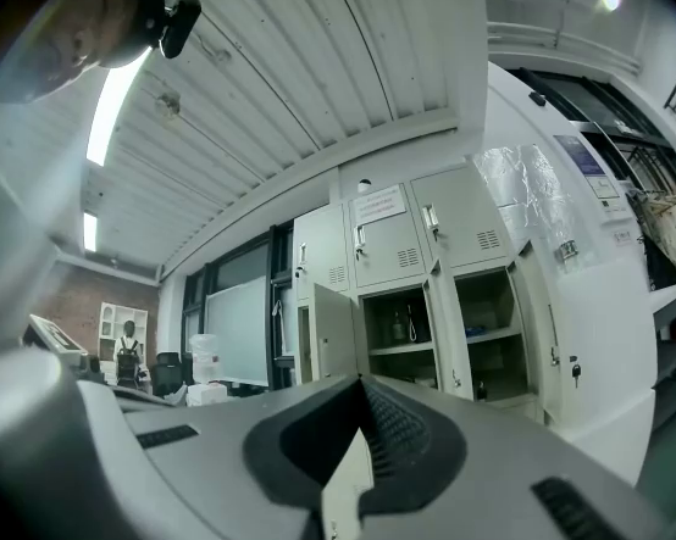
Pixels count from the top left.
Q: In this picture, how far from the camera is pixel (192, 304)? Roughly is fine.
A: Along the camera's viewing axis, pixel (192, 304) is 10 ft out.
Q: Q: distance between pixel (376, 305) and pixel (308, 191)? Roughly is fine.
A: The actual distance between pixel (376, 305) and pixel (308, 191) is close to 5 ft.
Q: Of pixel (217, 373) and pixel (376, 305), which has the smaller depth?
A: Between pixel (217, 373) and pixel (376, 305), the lens is nearest to pixel (376, 305).
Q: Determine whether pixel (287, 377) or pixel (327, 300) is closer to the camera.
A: Looking at pixel (287, 377) and pixel (327, 300), what sits nearer the lens is pixel (327, 300).
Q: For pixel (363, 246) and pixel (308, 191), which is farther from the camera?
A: Between pixel (363, 246) and pixel (308, 191), the more distant from the lens is pixel (308, 191).
